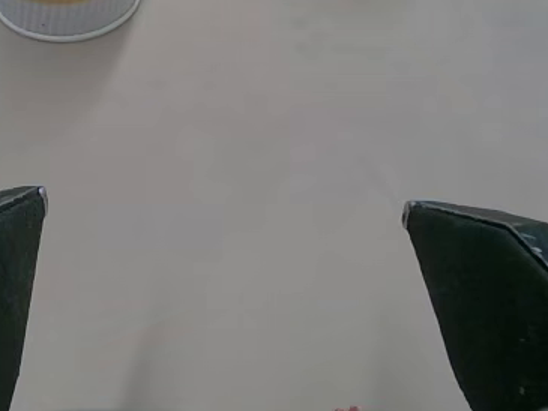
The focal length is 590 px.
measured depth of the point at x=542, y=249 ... 8 centimeters
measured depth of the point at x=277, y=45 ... 27 centimeters
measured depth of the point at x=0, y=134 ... 22 centimeters
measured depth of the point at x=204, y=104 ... 25 centimeters
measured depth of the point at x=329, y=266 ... 22 centimeters
